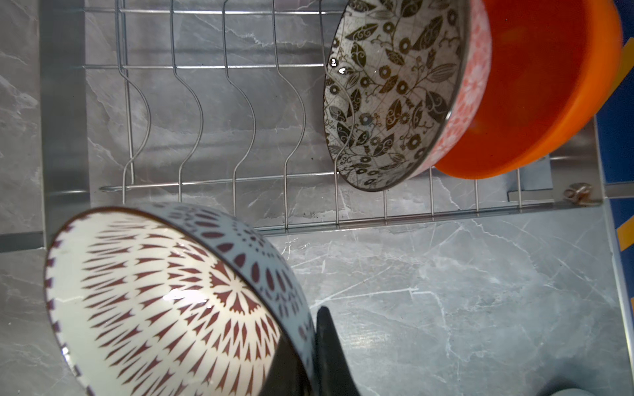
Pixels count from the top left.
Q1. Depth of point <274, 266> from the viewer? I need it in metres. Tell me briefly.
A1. Close to 0.074 m.

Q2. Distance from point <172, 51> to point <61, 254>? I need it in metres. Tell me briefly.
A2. Around 0.191 m.

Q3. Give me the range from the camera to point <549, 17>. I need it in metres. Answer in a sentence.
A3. It's about 0.125 m away.

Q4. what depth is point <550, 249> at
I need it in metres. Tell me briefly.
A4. 0.228 m.

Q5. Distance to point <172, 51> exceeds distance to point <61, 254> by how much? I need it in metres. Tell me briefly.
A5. Around 0.121 m, I think.

